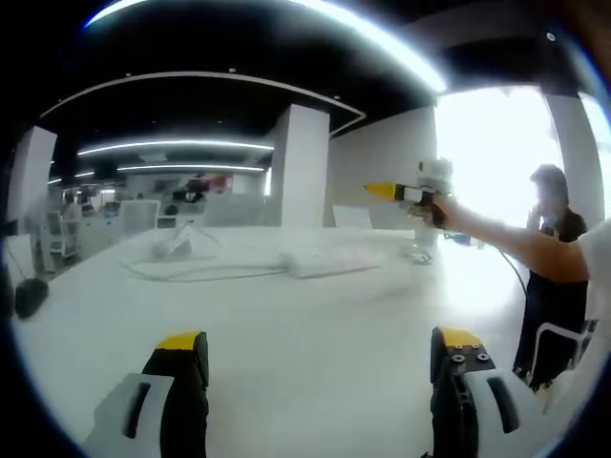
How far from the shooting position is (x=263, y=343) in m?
0.15

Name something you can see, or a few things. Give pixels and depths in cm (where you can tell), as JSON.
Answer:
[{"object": "thin cable", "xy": [191, 280]}, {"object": "power strip", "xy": [329, 261], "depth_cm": 37.4}]

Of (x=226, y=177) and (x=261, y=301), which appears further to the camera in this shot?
(x=226, y=177)

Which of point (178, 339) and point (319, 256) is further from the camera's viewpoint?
point (319, 256)

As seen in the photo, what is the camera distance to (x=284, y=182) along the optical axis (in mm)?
2903

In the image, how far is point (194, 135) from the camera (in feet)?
10.60

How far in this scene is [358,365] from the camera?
0.433 ft

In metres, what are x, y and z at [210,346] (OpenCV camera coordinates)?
(-0.087, 0.094, 0.137)

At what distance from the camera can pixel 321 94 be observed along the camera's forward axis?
96.51 inches

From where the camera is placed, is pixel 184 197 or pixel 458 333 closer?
pixel 458 333

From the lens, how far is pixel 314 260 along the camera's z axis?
1.181ft

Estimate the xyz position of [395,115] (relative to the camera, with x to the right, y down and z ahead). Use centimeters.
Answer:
(109.5, -158.9, 217.8)

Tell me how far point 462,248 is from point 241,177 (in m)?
4.17

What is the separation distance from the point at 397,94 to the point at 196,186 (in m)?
4.01

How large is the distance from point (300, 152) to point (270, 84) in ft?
3.83

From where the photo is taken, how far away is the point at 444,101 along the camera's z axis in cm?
153.9

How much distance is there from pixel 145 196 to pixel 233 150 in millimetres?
2207

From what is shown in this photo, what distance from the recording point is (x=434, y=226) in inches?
14.54
